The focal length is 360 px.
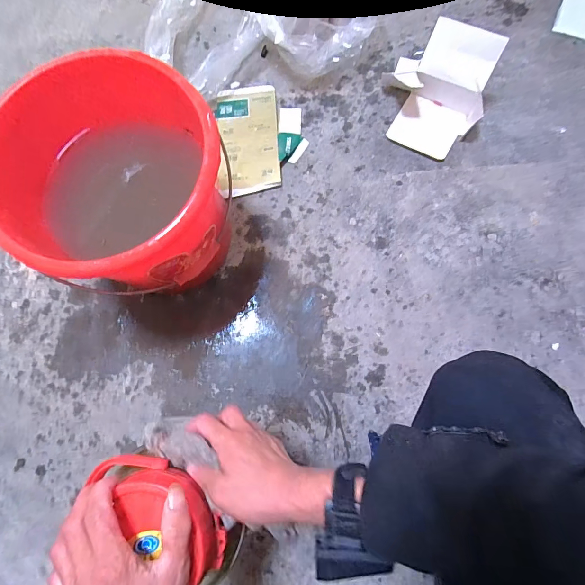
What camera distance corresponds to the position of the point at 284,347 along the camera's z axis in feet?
2.172

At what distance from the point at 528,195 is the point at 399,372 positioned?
446 millimetres

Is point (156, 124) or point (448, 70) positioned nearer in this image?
point (156, 124)

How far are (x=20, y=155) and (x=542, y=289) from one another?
0.870m

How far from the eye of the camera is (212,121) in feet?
1.472

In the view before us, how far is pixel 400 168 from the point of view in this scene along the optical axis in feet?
2.412

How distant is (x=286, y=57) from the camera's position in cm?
75.2

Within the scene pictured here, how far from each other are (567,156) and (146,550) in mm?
957

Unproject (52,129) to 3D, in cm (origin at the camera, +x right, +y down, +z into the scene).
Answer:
(-33.1, -22.5, 49.6)

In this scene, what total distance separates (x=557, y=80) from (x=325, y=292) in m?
0.689

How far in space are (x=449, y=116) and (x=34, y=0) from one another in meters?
1.055

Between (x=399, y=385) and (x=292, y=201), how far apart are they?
41.1cm

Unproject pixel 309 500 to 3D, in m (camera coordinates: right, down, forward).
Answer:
(0.015, 0.182, 0.312)

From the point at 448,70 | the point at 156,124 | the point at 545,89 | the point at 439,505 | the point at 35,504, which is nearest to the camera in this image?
the point at 439,505

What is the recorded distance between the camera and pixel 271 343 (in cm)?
66.3

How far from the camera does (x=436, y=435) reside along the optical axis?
1.021 ft

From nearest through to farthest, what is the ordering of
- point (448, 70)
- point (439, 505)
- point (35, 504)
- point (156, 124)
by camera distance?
point (439, 505) → point (156, 124) → point (35, 504) → point (448, 70)

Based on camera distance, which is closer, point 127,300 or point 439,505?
point 439,505

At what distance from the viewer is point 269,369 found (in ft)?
2.146

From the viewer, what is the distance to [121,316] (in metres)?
0.680

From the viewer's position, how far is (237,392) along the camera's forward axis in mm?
641

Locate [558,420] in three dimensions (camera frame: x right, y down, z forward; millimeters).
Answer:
(239, 115, 320)

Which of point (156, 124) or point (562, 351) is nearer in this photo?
point (156, 124)
